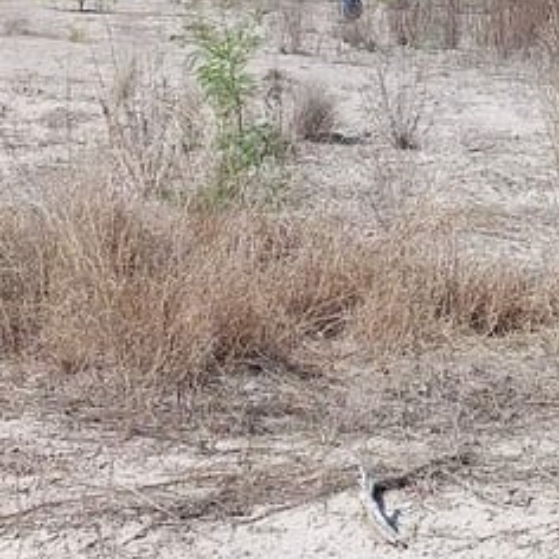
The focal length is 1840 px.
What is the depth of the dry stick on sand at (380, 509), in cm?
444.1
